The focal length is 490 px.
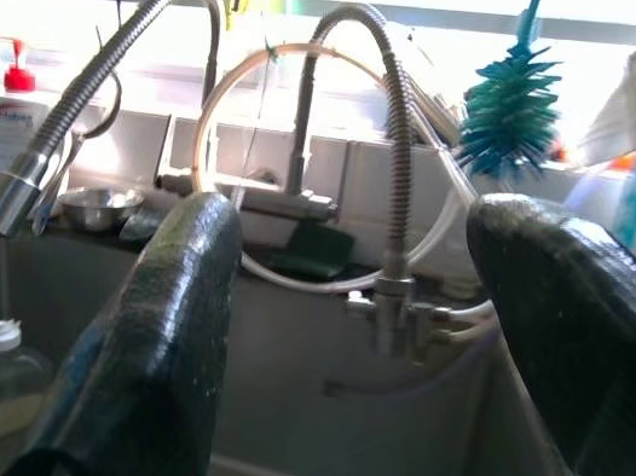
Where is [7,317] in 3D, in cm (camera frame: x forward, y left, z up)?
(54.9, 35.4, -9.0)

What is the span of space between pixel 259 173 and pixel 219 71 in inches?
4.28

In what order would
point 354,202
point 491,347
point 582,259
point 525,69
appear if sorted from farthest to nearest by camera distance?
point 354,202 > point 491,347 > point 525,69 > point 582,259

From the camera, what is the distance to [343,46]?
0.425 meters

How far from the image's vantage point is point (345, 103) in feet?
1.543

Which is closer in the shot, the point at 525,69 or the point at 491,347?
the point at 525,69

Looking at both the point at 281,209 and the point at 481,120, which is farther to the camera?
the point at 281,209

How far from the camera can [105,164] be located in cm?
54.8

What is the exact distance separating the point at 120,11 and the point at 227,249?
0.511m

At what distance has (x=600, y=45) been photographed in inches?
16.76

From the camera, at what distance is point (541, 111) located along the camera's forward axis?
0.289 m

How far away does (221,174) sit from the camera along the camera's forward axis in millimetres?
499

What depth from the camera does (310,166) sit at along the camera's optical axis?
1.566ft

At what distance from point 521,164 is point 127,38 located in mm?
264

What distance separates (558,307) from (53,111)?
0.976 feet

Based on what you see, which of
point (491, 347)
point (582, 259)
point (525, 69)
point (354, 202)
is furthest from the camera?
point (354, 202)

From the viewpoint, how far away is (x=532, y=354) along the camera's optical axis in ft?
0.250

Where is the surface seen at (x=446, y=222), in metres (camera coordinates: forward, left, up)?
(0.416, -0.110, 0.014)

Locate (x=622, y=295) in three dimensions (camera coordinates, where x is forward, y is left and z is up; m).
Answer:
(0.061, -0.038, -0.007)

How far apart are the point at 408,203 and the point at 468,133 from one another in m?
0.064

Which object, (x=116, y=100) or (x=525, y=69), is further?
(x=116, y=100)

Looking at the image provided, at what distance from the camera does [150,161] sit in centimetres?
54.7
